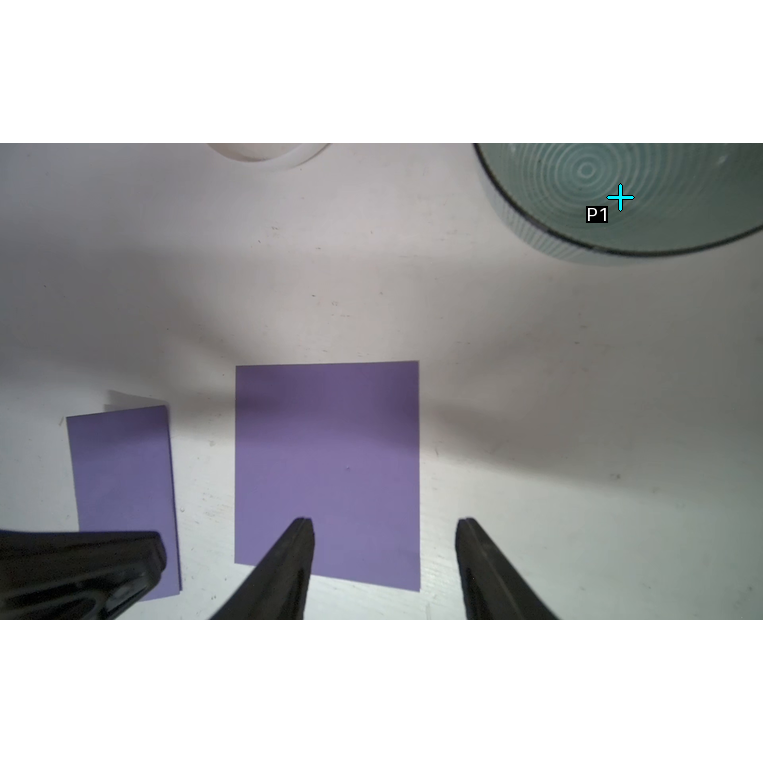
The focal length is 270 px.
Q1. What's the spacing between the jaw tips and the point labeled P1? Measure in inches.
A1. ~6.4 inches

